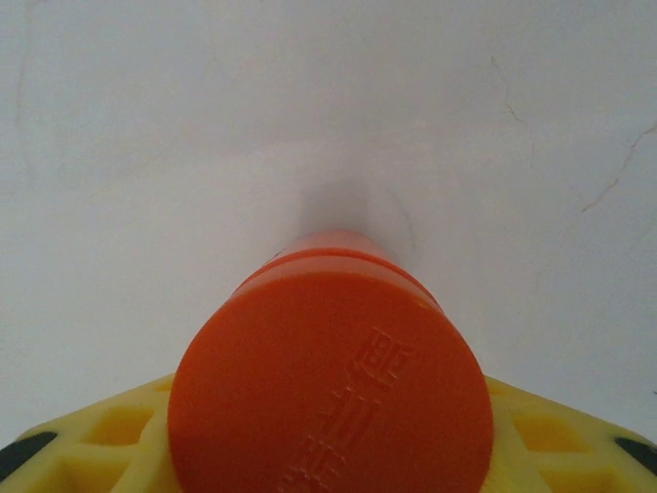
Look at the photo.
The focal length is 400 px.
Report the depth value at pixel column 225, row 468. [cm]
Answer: 6.1 cm.
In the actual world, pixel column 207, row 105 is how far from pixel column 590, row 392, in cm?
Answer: 21.2 cm.
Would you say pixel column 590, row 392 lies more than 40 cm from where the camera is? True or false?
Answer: False.
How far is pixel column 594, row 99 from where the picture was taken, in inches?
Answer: 6.6 in.
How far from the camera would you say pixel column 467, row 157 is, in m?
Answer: 0.172 m.
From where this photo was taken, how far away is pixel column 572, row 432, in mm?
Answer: 64 mm.
